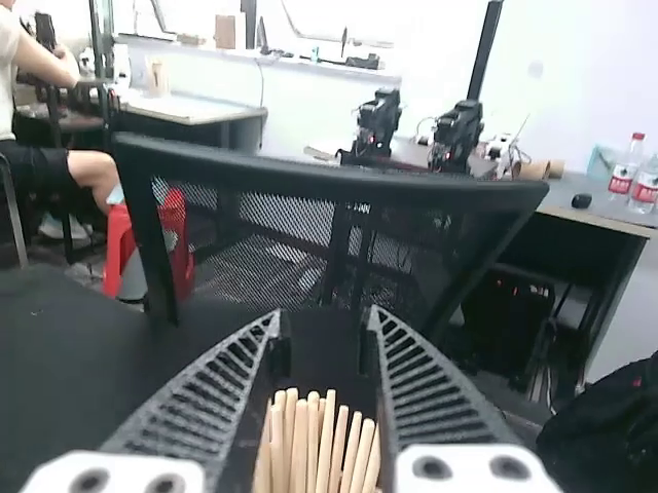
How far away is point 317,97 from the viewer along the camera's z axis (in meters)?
2.317

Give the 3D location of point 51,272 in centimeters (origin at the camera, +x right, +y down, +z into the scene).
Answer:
(-35.7, 4.2, 61.7)

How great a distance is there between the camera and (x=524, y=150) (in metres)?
1.848

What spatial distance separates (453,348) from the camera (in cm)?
182.0

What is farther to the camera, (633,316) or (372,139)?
(633,316)

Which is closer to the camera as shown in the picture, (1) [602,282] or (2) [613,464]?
(2) [613,464]

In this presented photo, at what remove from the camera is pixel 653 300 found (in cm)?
143.4

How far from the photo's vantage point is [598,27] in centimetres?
162.2

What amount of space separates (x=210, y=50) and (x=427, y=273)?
236.0 cm

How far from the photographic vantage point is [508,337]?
1.694 m

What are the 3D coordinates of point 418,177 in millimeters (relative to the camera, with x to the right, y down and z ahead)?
(87, -58, 425)

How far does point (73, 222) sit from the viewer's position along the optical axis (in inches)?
81.73

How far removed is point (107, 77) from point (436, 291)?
214.1 cm

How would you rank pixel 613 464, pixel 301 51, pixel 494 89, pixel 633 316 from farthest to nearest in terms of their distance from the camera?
1. pixel 301 51
2. pixel 494 89
3. pixel 633 316
4. pixel 613 464

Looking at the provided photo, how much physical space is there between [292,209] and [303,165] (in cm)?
5.2

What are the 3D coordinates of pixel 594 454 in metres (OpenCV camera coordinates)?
(0.690, 0.543, 1.184)

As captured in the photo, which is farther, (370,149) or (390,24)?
(390,24)

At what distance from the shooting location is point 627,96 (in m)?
1.629

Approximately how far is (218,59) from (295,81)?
19.22 inches

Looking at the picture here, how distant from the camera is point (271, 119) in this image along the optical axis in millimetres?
2483

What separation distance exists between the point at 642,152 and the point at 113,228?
1.837 meters

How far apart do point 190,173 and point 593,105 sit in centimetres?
173.0

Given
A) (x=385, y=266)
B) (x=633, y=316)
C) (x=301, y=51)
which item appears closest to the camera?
(x=385, y=266)
